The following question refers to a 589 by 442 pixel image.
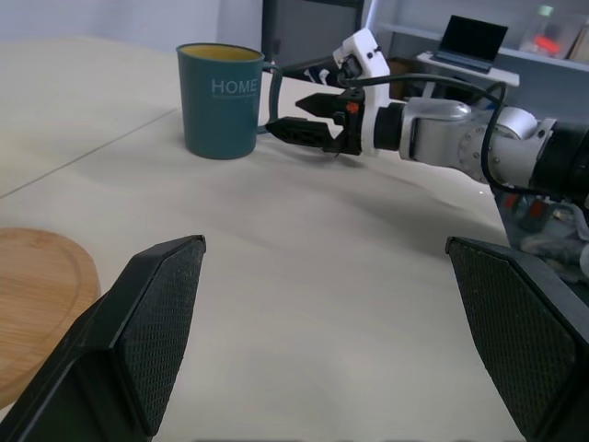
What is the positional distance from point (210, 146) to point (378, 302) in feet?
0.74

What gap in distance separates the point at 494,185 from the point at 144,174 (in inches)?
12.22

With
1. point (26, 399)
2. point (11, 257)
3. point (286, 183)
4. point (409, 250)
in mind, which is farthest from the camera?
point (286, 183)

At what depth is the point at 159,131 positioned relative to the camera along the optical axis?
41.1 cm

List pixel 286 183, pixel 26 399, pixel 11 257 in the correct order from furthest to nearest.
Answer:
pixel 286 183, pixel 11 257, pixel 26 399

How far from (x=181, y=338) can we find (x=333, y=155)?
1.142ft

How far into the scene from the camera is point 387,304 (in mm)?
234

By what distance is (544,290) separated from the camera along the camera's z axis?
6.7 centimetres

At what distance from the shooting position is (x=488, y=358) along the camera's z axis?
0.268 ft

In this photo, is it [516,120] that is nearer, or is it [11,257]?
[11,257]

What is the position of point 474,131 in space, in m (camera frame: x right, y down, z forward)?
(0.152, -0.078, 0.307)

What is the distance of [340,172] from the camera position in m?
0.37

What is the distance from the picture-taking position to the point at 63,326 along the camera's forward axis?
0.18m

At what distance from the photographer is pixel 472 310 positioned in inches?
3.51

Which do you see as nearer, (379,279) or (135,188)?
(379,279)

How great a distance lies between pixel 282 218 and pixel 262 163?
98 millimetres

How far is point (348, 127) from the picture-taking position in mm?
365

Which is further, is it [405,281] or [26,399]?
[405,281]

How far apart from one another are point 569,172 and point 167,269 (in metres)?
0.31

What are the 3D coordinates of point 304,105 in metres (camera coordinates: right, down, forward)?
(0.010, -0.132, 0.409)

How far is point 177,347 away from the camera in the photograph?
3.13 inches

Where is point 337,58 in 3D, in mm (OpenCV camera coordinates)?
(40, -157, 345)

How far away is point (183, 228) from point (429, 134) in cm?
23.2
